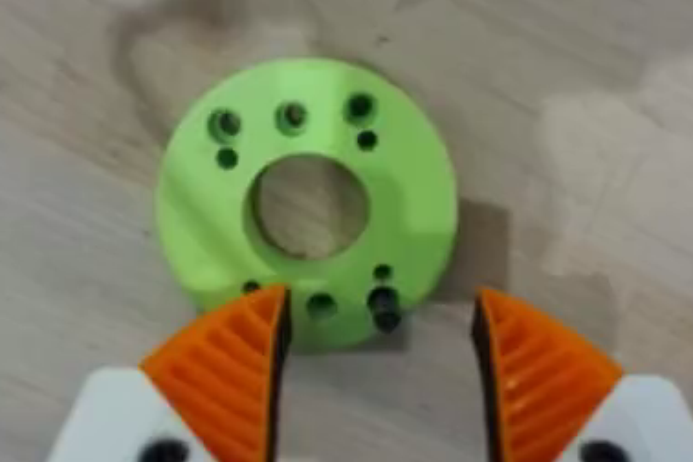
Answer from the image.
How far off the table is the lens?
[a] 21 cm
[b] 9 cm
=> a
